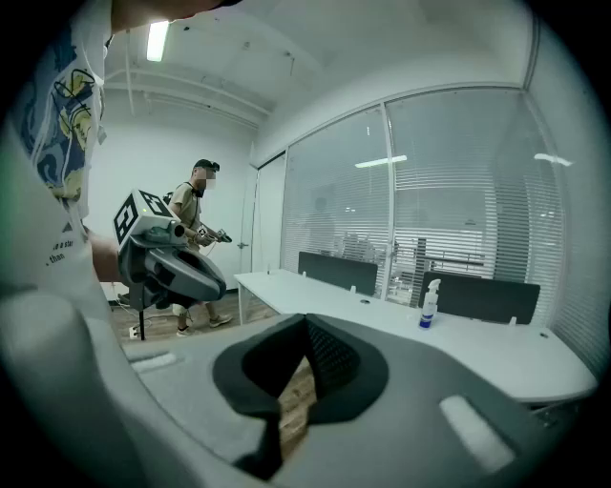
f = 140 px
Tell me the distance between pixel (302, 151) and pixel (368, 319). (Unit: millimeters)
1941 mm
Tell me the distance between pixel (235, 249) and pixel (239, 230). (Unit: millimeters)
373 mm
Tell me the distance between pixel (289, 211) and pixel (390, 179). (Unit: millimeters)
1200 mm
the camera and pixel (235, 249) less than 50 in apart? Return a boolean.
false
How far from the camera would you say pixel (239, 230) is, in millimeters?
2619 mm
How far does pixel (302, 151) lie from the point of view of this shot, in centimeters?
169.3 cm
